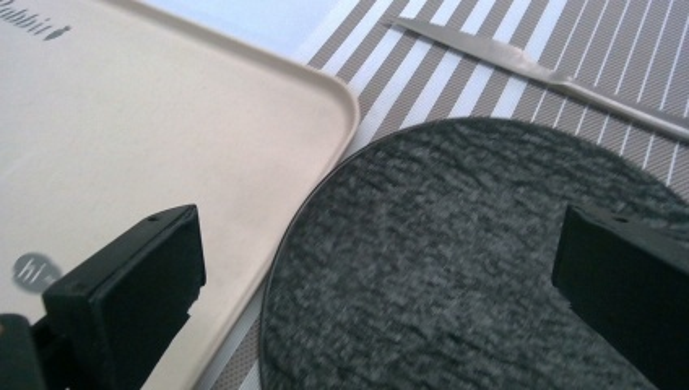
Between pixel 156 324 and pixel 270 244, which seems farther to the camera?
pixel 270 244

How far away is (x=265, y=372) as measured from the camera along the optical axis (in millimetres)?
144

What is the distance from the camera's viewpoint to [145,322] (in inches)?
2.59

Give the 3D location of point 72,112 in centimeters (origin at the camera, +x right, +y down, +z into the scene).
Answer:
(-18.3, -5.5, 23.6)

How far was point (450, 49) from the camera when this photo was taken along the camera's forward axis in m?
0.24

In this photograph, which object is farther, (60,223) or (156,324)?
(60,223)

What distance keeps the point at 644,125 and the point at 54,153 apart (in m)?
0.36

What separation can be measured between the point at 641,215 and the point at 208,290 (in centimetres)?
21.3

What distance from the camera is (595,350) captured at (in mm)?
146

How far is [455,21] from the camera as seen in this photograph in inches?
9.95

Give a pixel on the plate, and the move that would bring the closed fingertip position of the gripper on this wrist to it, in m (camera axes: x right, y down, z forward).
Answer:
[455, 268], offset (0.043, 0.028, 0.052)

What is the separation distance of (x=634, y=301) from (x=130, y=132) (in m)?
0.26

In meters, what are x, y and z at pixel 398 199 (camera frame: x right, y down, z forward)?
(0.028, 0.002, 0.178)

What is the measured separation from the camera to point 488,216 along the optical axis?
173 millimetres

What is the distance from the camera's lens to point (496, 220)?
0.17m

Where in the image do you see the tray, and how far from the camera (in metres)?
[163, 138], 0.223 metres

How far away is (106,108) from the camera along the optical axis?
0.774ft

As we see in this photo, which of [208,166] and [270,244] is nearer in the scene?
[270,244]

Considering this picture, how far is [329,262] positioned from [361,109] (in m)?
0.11
